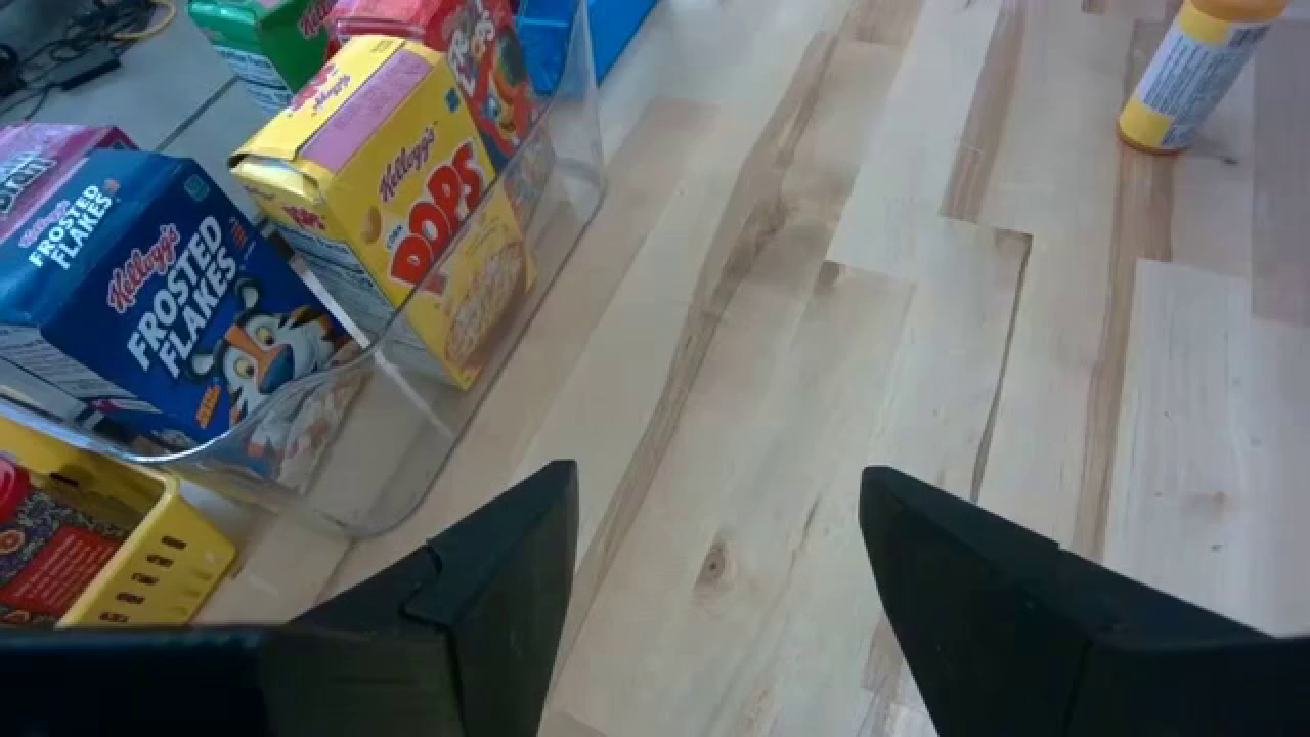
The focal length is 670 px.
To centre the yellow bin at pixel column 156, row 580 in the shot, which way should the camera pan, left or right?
Left.

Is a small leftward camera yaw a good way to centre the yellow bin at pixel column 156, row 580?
Yes.

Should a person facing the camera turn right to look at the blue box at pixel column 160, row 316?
Yes.

